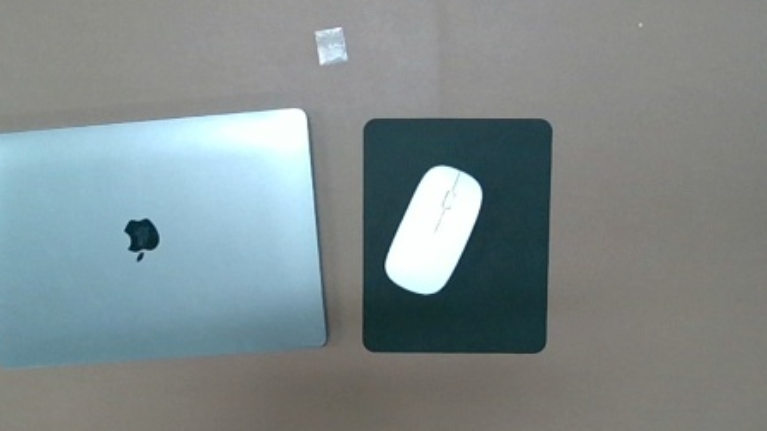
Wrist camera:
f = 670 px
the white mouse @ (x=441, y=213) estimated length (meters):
0.113
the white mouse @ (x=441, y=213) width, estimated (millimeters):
60
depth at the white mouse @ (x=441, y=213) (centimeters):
57.9
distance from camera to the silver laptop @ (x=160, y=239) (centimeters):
57.8
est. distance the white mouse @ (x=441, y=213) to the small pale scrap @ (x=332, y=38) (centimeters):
17.8
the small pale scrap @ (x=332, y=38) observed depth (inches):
22.5
